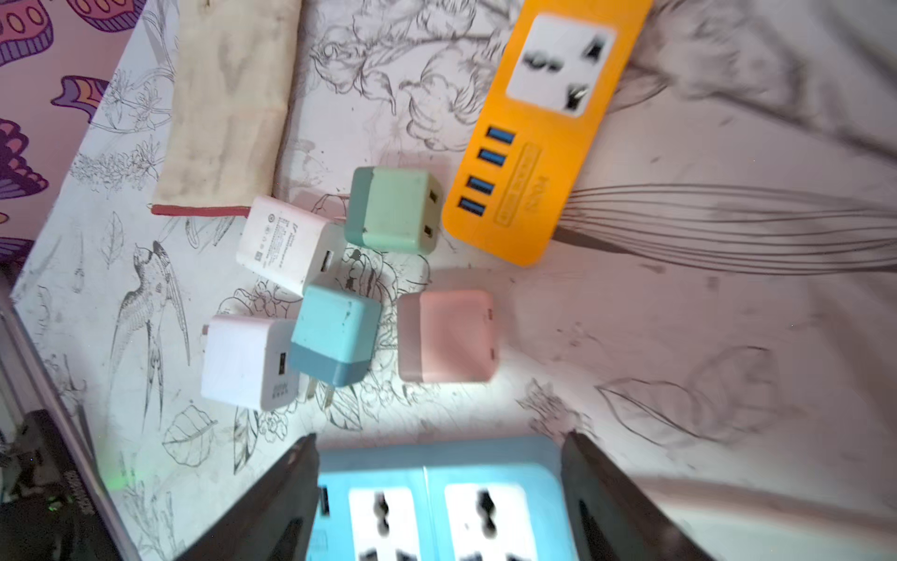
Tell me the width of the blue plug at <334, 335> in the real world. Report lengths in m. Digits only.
0.046
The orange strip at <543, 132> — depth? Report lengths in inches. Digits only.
5.2
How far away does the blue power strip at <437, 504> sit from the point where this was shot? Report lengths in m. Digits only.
0.137
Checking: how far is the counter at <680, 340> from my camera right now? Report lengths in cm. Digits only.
13.8
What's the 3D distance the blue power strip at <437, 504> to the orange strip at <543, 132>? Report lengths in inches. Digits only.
6.1
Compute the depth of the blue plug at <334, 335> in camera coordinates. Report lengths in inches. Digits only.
6.7
